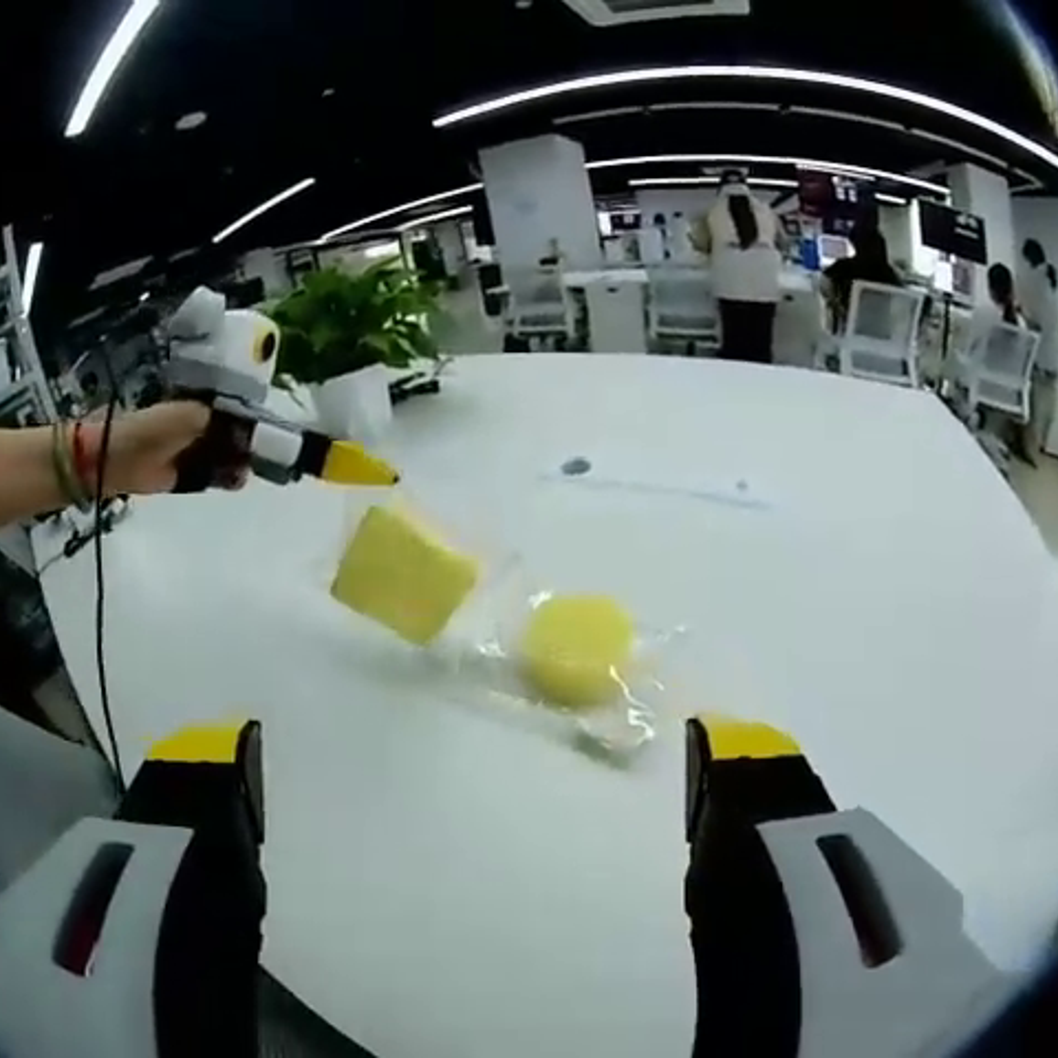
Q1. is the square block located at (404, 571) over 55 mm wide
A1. Yep

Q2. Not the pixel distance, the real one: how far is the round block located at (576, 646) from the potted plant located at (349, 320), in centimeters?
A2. 64.9 cm

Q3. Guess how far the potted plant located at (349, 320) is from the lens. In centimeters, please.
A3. 70.9 cm

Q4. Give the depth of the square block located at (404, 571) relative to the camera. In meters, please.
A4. 0.316 m

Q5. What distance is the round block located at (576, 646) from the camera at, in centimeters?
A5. 29.9 cm

